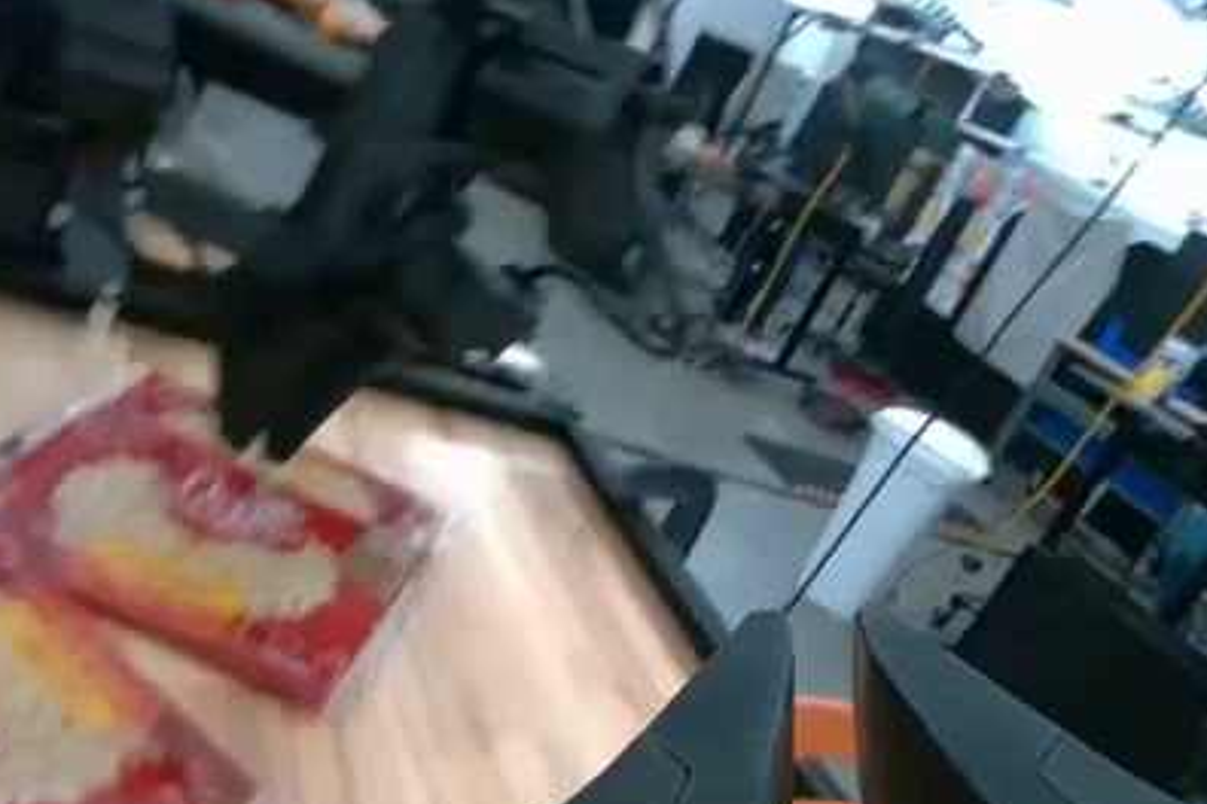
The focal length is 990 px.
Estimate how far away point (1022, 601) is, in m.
2.46
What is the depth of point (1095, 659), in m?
2.31
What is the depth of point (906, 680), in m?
0.09
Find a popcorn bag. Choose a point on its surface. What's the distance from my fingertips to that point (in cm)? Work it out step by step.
Where the fingertips would meet: pixel (831, 645), depth ≈ 10.9 cm
Popcorn bag: pixel (251, 561), depth ≈ 43.8 cm
Ahead = object depth − fingertip depth = 43.8 − 10.9 = 32.9 cm
Right of the fingertips ≈ -22.6 cm
Down from the fingertips ≈ 1.9 cm
Total distance = √(ahead² + right² + down²) = √(32.9² + (-22.6)² + 1.9²) = 40.0 cm
